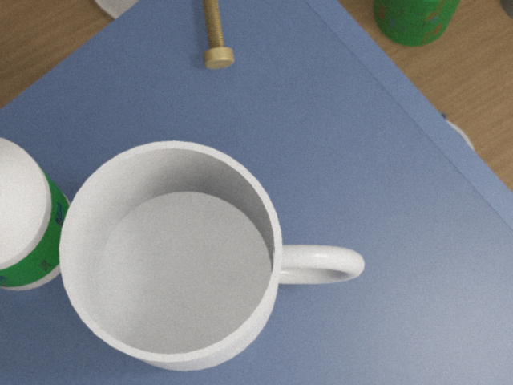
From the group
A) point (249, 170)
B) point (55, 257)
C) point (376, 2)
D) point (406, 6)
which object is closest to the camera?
point (55, 257)

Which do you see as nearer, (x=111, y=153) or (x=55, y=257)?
(x=55, y=257)

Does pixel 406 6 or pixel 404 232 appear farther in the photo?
pixel 406 6

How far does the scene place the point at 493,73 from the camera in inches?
40.19

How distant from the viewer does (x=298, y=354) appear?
1.705 ft

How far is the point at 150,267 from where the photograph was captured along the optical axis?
1.718 ft

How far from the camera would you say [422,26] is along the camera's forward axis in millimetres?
967

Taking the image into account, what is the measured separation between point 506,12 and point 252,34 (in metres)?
0.54

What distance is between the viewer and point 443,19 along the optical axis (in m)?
0.96

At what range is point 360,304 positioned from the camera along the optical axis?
1.720 feet

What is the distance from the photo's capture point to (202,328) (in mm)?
518

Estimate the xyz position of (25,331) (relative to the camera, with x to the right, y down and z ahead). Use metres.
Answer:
(-0.111, 0.067, 0.522)

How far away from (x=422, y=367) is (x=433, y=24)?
509 mm

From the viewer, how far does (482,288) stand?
52.6 centimetres

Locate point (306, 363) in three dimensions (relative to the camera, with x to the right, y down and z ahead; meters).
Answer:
(0.024, 0.082, 0.519)

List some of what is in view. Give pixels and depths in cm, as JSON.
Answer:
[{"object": "mug", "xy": [182, 256], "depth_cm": 52.5}]

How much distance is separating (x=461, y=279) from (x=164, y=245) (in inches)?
5.69

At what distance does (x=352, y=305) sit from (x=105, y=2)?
578 mm
